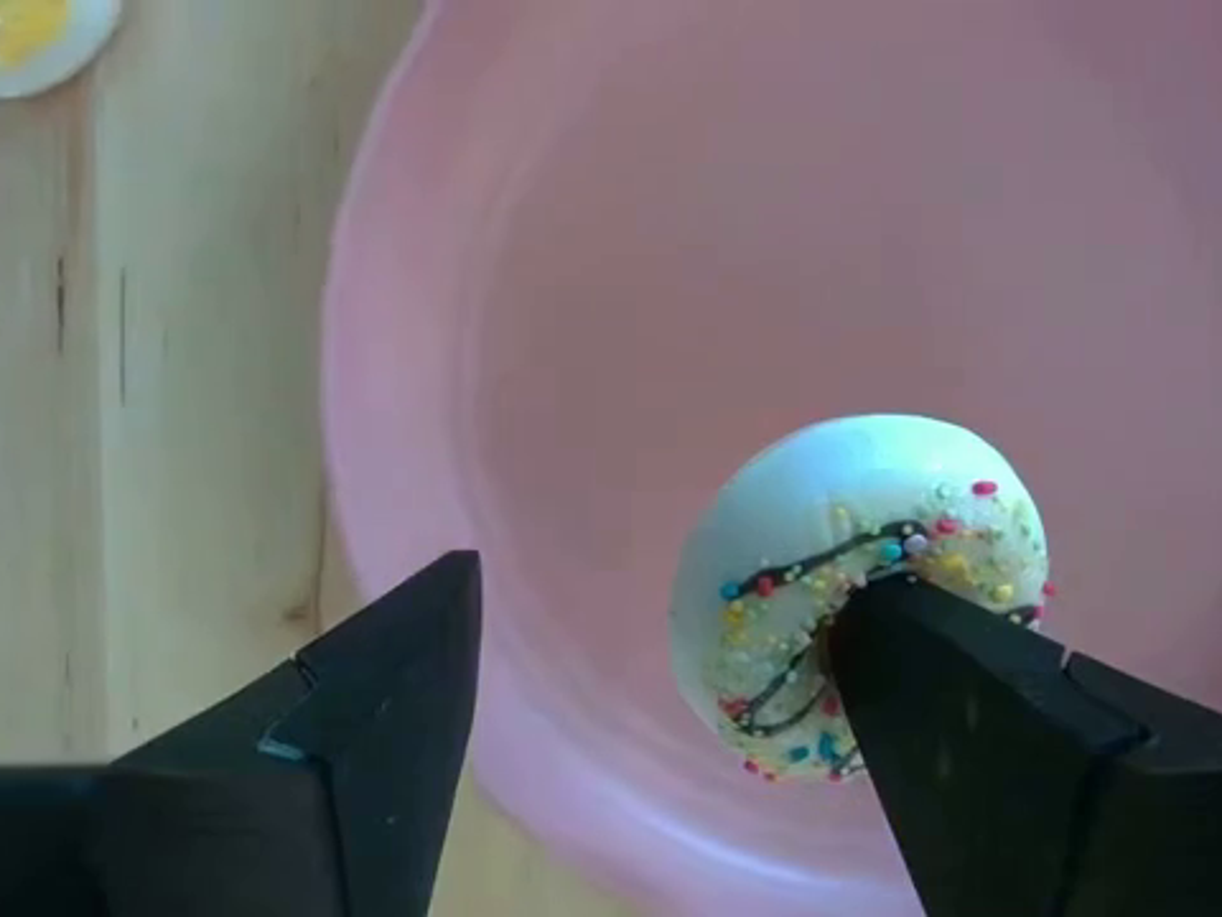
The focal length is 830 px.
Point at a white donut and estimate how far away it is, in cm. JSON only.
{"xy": [882, 495], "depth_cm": 9.0}
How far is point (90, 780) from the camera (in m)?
0.034
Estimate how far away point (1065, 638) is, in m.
0.151
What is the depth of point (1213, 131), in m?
0.137
